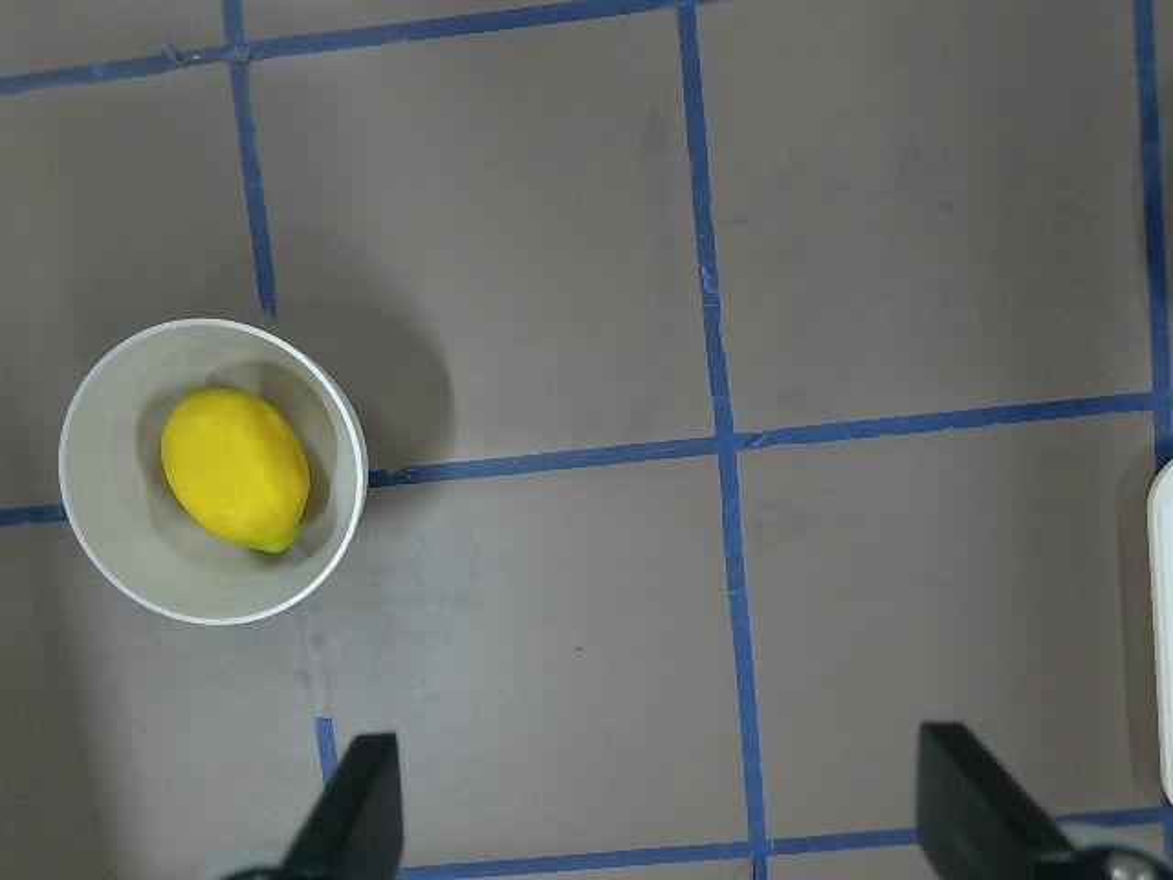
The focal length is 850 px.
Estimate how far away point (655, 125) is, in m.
0.450
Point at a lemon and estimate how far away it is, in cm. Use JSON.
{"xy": [235, 468], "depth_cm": 42.9}
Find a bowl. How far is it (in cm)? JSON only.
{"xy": [110, 539], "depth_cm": 43.1}
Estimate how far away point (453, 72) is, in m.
0.451
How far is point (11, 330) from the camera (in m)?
0.481
